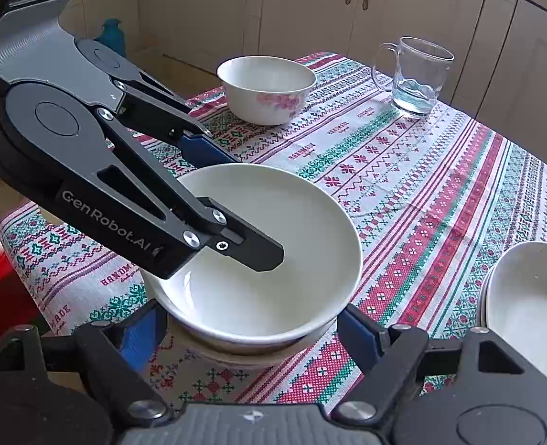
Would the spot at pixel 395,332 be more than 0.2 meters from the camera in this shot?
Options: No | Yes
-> No
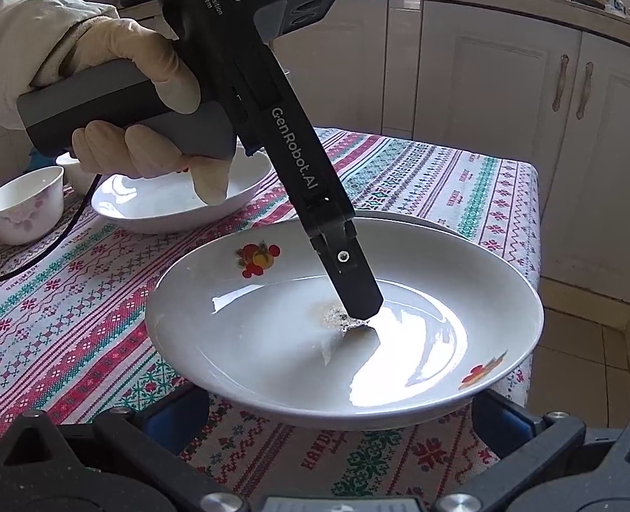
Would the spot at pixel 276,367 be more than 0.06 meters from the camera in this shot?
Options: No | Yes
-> Yes
